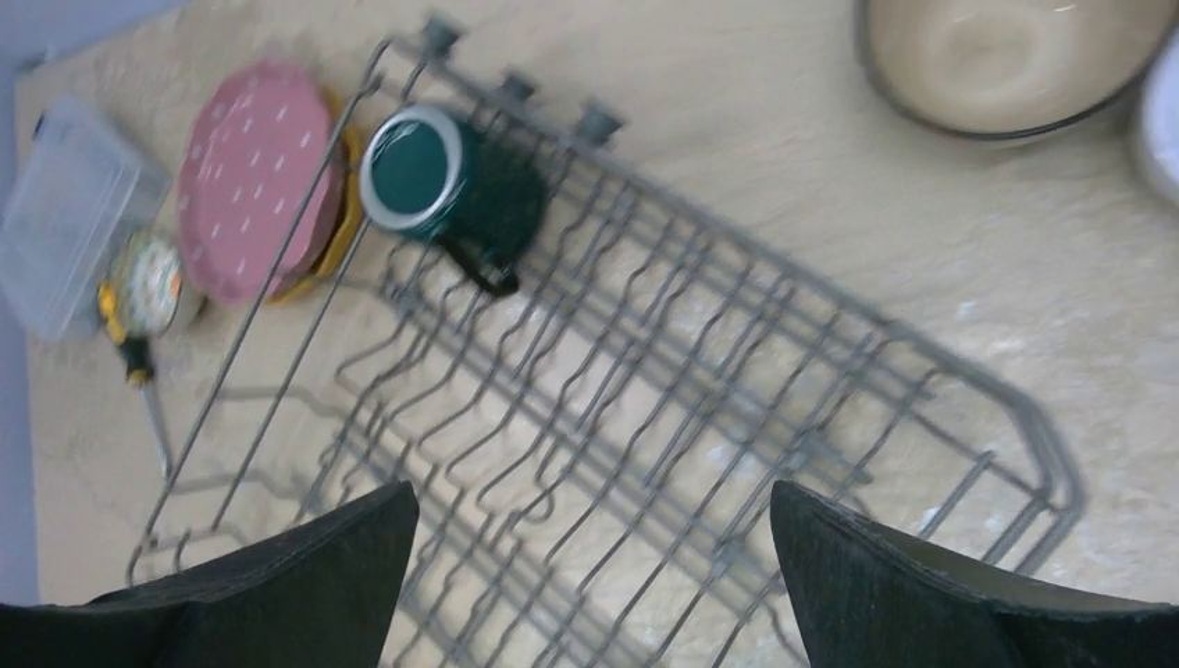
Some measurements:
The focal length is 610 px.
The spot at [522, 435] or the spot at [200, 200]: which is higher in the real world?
the spot at [200, 200]
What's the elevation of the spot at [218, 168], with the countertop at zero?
2.5 cm
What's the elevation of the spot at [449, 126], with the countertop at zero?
9.8 cm
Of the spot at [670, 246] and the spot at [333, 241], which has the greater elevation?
the spot at [333, 241]
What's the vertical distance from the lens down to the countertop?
37.9 cm
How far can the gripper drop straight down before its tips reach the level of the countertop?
24.3 cm
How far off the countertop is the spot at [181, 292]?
2.0 cm
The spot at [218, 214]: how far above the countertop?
2.6 cm
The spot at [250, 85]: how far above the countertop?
3.1 cm
